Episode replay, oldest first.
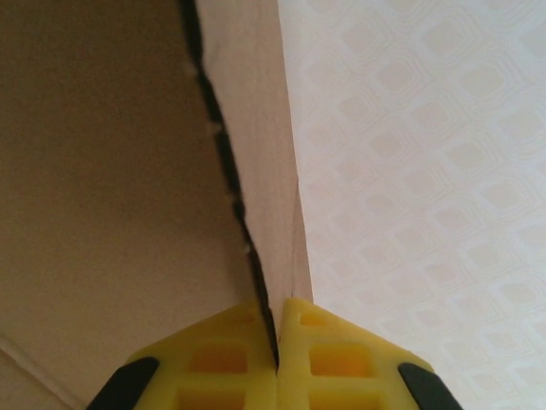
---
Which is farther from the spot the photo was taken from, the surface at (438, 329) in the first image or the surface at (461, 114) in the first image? the surface at (438, 329) in the first image
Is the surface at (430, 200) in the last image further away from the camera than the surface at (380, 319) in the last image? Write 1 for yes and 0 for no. 0
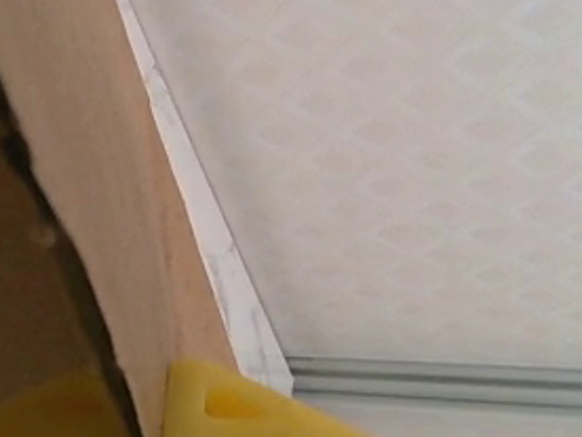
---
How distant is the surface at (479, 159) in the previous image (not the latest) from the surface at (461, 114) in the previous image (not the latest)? 4.3 cm
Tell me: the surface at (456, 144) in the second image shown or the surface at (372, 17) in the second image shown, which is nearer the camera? the surface at (372, 17) in the second image shown
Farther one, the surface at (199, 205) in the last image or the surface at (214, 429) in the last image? the surface at (199, 205) in the last image
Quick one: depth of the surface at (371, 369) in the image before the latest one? 6.4 cm
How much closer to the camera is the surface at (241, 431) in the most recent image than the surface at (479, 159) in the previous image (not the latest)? 24.8 cm
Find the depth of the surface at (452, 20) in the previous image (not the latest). 29.4 cm
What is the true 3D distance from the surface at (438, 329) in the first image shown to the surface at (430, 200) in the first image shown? 15.8 cm
